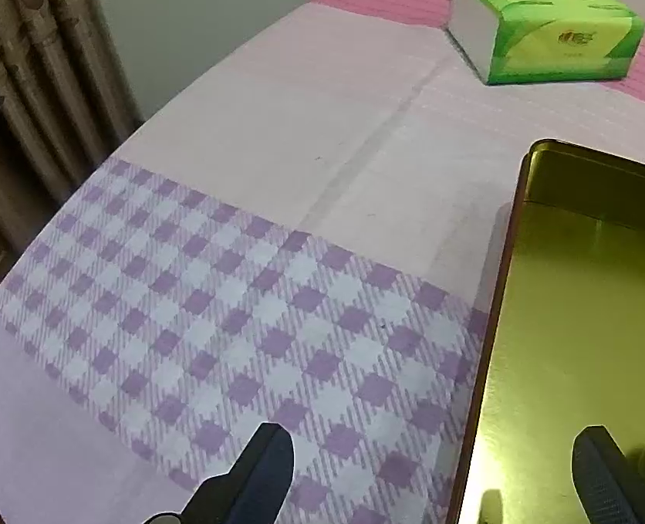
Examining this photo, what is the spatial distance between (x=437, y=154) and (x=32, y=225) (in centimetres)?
97.5

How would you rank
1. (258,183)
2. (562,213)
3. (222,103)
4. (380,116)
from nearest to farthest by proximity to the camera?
(562,213), (258,183), (380,116), (222,103)

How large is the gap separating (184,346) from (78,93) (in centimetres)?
91.8

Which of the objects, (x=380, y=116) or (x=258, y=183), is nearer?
(x=258, y=183)

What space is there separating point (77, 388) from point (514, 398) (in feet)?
0.70

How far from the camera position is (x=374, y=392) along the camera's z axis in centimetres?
19.6

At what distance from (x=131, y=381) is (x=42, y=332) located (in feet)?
0.25

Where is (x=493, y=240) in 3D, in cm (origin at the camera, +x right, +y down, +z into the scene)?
(8.8, -1.2, 23.5)

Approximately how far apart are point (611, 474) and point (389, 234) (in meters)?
0.18

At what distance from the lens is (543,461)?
0.17 m

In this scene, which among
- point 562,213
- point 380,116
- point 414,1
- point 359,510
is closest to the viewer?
point 359,510

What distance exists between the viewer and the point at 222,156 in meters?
0.30

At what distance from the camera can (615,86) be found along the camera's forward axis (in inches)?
12.44

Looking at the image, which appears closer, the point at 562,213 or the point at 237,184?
the point at 562,213

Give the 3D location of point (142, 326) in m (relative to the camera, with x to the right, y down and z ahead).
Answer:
(-0.094, 0.031, 0.232)

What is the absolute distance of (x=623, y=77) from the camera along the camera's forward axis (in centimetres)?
31.8

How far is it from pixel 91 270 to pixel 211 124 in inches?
5.07

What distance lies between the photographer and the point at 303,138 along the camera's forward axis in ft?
0.98

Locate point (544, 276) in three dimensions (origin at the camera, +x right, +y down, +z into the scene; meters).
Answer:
(0.109, 0.006, 0.217)

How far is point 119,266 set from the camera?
0.26m

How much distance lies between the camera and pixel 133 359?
22.2 cm

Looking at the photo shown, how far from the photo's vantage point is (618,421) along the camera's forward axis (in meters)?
0.17

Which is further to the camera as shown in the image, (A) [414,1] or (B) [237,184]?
(A) [414,1]
